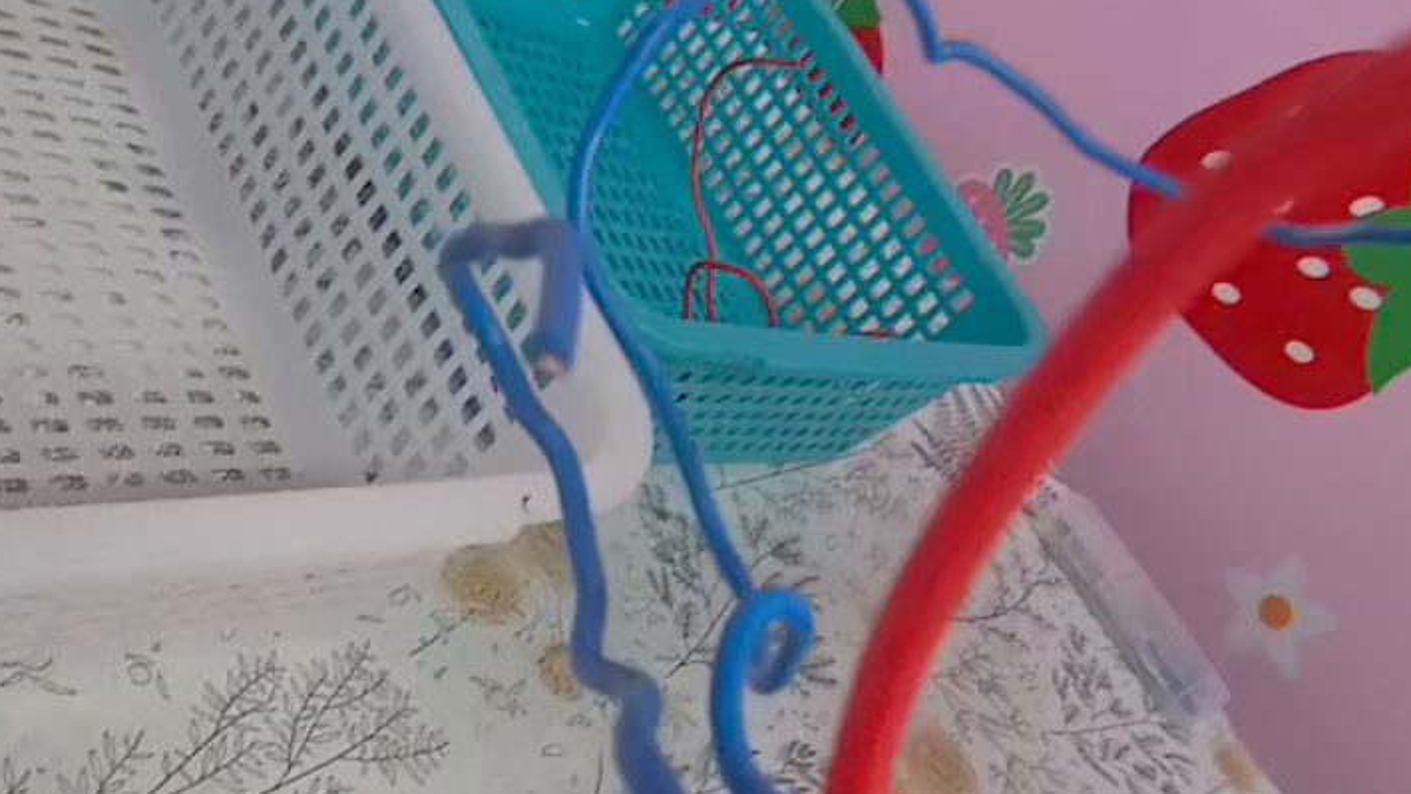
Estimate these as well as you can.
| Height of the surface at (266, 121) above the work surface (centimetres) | 3.7 |
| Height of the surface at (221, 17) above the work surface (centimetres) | 3.9 |
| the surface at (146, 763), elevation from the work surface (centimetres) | 0.0 |
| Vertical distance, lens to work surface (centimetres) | 31.7 |
